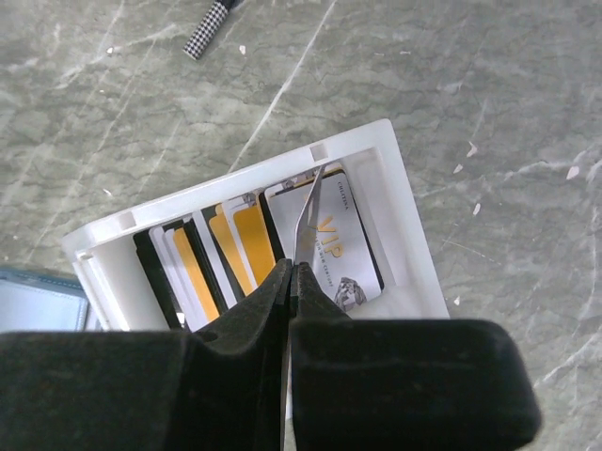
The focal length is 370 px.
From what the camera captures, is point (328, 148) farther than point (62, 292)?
No

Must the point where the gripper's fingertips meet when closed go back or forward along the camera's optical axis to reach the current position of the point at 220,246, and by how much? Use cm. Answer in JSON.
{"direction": "forward", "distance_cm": 7.2}

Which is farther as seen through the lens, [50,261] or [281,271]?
[50,261]

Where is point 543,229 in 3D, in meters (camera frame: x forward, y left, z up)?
(0.265, -0.170, -0.005)

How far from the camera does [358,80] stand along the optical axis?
0.780ft

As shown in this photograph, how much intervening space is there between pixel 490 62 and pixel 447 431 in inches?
10.75

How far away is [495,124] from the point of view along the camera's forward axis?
0.251m

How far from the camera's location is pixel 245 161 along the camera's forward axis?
0.237 m

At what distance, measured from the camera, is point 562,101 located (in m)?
0.253

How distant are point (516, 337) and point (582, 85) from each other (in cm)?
18.6

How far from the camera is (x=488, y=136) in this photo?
25.1cm

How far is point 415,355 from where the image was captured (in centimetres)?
3.2

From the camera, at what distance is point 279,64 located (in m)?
0.232

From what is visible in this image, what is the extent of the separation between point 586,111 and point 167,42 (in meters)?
0.284

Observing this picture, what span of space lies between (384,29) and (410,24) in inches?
0.70

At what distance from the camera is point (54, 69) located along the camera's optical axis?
0.719 feet

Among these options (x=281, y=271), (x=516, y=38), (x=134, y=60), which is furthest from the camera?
(x=516, y=38)

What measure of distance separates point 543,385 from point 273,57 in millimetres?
310

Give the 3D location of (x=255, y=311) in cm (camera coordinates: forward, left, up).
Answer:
(9.2, 1.3, -2.2)

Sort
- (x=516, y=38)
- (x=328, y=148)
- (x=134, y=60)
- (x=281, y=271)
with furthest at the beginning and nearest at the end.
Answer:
1. (x=516, y=38)
2. (x=134, y=60)
3. (x=328, y=148)
4. (x=281, y=271)

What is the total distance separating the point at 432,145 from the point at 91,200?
8.81 inches

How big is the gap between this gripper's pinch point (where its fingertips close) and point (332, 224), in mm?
94

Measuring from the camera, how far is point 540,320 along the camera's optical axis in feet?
0.900

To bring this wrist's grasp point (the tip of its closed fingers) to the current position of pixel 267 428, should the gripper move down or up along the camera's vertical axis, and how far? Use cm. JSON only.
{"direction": "down", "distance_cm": 2.3}

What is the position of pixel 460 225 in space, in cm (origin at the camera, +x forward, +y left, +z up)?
(25.8, -10.6, -0.2)

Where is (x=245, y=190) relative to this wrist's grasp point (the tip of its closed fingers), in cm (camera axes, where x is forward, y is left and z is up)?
(1.4, 2.5, 3.1)

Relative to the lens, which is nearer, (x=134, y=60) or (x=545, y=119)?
(x=134, y=60)
